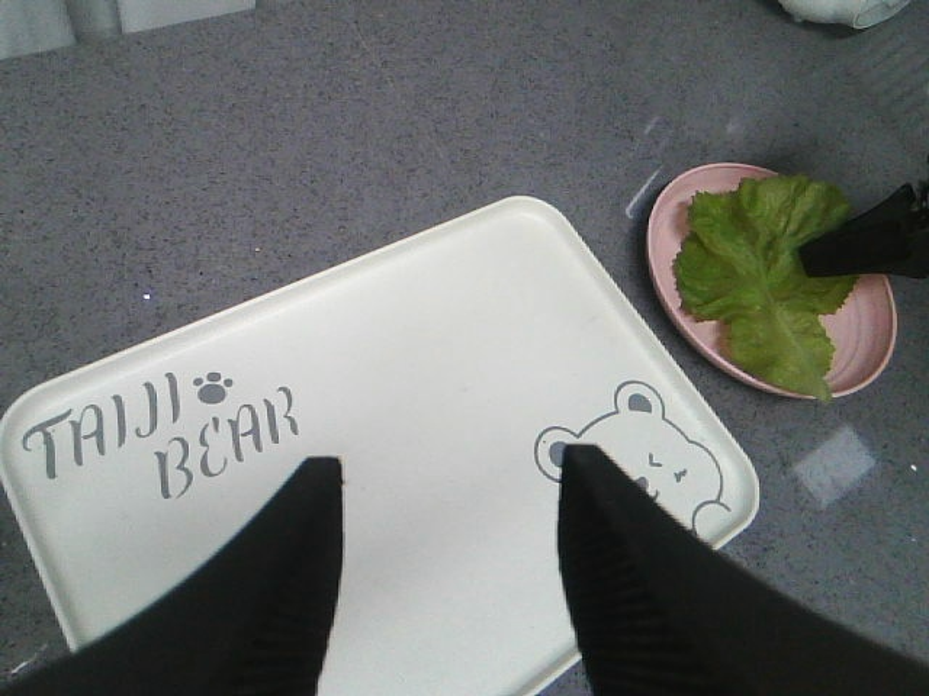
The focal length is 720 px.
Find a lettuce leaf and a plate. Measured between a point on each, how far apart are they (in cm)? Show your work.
Lettuce leaf: pixel (741, 276), depth ≈ 51.9 cm
Plate: pixel (862, 326), depth ≈ 54.8 cm
Gap in the image plane ≈ 10.9 cm
Depth gap = 54.8 - 51.9 = 2.9 cm
Distance = √(gap in the image plane² + depth gap²) = √(10.9² + 2.9²) = 11.3 cm
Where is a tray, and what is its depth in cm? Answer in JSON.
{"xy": [440, 361], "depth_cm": 45.5}
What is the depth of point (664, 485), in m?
0.453
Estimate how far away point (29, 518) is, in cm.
35.6
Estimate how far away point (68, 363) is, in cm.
40.5
